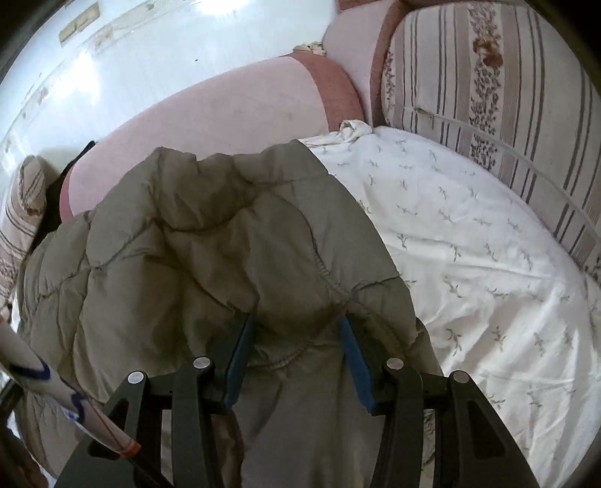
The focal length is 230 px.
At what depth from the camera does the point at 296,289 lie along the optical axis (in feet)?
0.387

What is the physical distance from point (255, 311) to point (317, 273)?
0.125ft

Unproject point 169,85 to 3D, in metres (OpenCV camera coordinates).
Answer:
(-0.371, -0.506, 0.454)

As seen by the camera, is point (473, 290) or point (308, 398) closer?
point (308, 398)

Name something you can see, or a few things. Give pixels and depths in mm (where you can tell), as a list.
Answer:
- jacket (209, 232): 139 mm
- striped cushion (500, 94)

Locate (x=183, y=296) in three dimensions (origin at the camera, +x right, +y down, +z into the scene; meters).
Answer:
(-0.064, 0.021, 0.117)

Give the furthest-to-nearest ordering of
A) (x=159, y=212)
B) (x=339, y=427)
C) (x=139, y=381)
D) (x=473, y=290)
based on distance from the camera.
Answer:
(x=473, y=290) > (x=159, y=212) > (x=339, y=427) > (x=139, y=381)

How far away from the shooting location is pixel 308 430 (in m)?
0.084

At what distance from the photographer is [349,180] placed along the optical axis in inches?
11.77

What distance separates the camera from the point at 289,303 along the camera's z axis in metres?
0.114

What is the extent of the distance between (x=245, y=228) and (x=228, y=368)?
0.299 ft

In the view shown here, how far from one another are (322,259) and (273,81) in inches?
16.93

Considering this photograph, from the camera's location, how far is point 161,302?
0.351ft

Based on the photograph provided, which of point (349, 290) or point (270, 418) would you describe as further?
point (349, 290)

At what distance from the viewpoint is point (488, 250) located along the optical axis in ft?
0.602

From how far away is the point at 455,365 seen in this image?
126 millimetres

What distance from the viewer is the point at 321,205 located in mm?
143

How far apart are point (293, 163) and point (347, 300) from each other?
0.384ft
